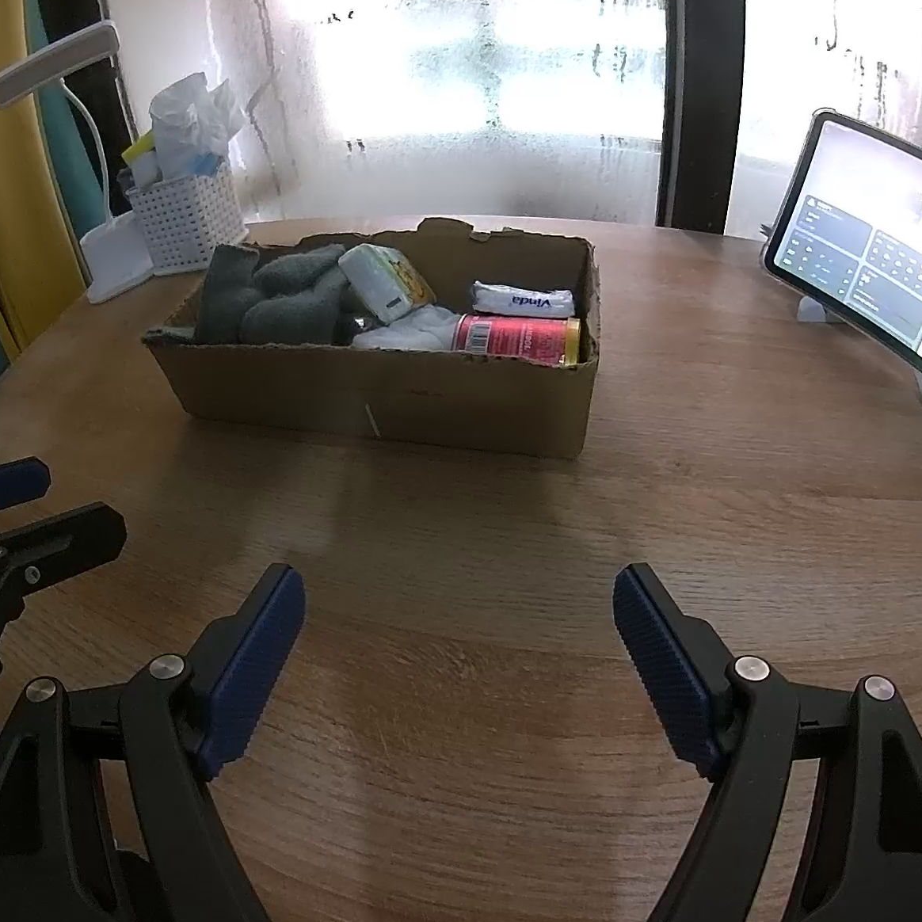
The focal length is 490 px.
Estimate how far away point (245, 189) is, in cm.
56.1
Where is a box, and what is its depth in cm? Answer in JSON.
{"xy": [387, 401], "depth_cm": 23.9}
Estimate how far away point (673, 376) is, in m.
0.285
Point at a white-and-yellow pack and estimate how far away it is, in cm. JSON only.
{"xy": [387, 283], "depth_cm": 24.9}
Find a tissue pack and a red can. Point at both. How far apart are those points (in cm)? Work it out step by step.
Tissue pack: at (523, 300), depth ≈ 24.2 cm
Red can: at (516, 338), depth ≈ 22.7 cm
Gap in the image plane ≈ 2.4 cm
Depth gap = 24.2 - 22.7 = 1.5 cm
Distance = sqrt(gap in the image plane^2 + depth gap^2) = sqrt(2.4^2 + 1.5^2) = 2.8 cm
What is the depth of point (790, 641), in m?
0.165
